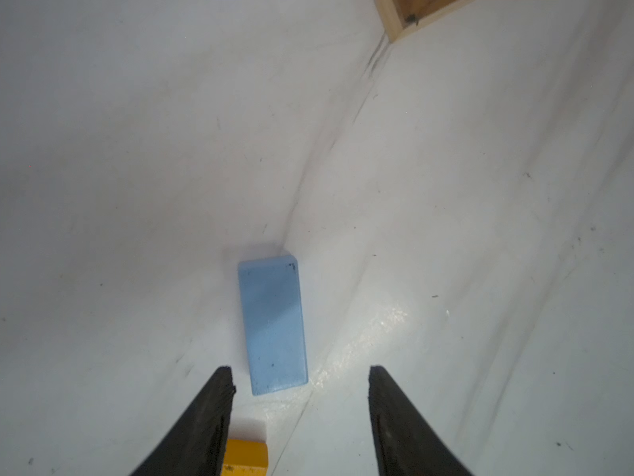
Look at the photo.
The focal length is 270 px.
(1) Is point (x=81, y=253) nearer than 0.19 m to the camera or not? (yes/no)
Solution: Yes.
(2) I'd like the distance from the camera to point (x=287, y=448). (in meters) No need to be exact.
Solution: I'd estimate 0.15 m.
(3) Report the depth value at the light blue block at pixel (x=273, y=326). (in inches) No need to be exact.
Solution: It's 5 in away.
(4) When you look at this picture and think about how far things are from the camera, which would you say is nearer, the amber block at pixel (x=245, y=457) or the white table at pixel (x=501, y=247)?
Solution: That's the amber block.
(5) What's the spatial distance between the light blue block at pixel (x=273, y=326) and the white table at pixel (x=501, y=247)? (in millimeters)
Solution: Somewhere around 147 mm.
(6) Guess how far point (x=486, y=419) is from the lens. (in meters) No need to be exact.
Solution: Its depth is about 0.19 m.
